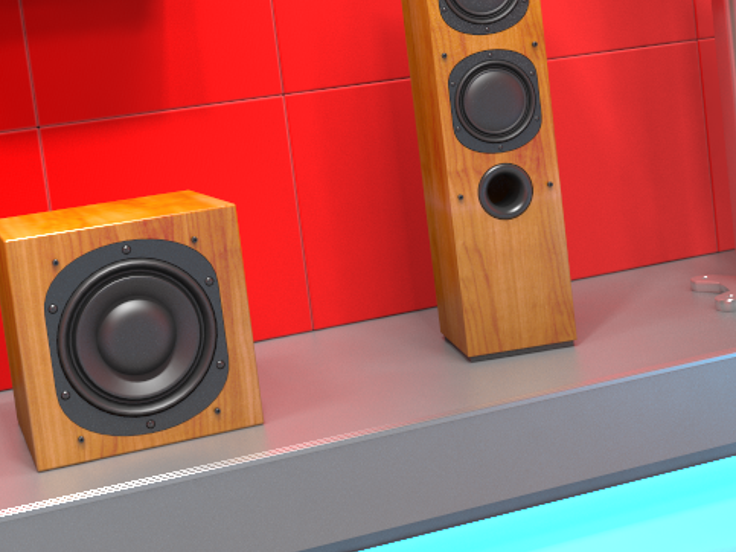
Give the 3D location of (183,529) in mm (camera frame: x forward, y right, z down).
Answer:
(1994, -267, 365)

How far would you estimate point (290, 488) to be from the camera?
204 cm

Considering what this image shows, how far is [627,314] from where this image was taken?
2.65m

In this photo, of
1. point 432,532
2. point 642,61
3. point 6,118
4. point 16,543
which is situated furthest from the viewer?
point 642,61

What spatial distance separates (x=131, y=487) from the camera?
1.96 meters

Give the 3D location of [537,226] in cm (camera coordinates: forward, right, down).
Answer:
(241, 30, -9)

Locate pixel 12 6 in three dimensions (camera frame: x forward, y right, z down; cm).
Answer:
(257, -68, -52)

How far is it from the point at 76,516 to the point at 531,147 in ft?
3.29

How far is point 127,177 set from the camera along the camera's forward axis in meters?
2.69

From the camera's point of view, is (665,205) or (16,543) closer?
(16,543)

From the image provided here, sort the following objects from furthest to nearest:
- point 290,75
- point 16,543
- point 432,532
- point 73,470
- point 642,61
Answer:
point 642,61, point 290,75, point 432,532, point 73,470, point 16,543

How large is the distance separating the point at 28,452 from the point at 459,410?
70 centimetres

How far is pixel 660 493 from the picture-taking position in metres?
2.39

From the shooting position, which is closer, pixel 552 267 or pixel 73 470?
pixel 73 470

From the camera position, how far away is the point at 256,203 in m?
2.78

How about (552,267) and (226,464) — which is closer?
(226,464)

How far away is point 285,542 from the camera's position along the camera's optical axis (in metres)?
2.05

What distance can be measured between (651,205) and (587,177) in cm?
18

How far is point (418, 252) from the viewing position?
2918 millimetres

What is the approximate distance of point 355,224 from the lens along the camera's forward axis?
9.39 feet

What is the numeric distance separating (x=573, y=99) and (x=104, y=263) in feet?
4.31

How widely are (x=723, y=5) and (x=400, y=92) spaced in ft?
2.28

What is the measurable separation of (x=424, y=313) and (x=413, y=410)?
744 mm
